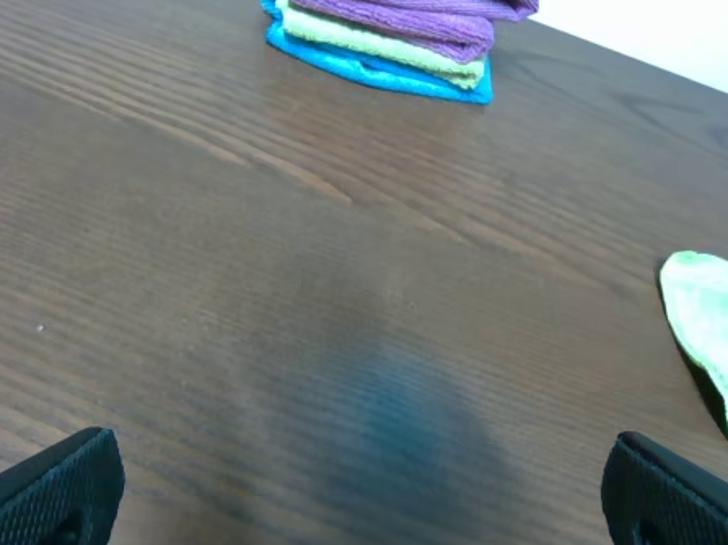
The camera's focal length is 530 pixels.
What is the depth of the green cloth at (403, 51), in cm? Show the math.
True size ~ 14.9 cm
Endpoints: (282, 13), (483, 76)
Apparent size = sqrt((483 - 282)**2 + (76 - 13)**2) = 211 px
Depth = focal length * true size / apparent size = 530 * 14.9 / 211 = 37.4 cm
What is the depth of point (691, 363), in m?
0.294
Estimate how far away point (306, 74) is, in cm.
37.6
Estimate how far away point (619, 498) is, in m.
0.089
